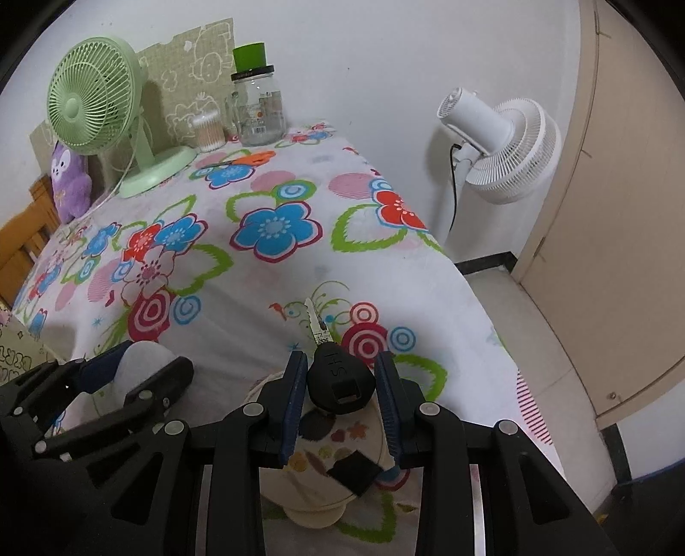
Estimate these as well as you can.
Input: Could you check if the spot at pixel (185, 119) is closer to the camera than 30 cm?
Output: No
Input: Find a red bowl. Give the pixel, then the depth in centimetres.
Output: No red bowl in view, so I can't say.
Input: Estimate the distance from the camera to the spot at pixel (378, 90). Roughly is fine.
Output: 46 cm
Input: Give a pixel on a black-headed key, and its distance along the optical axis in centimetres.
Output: (338, 378), 11 cm
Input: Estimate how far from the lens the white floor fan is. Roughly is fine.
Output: 41 cm
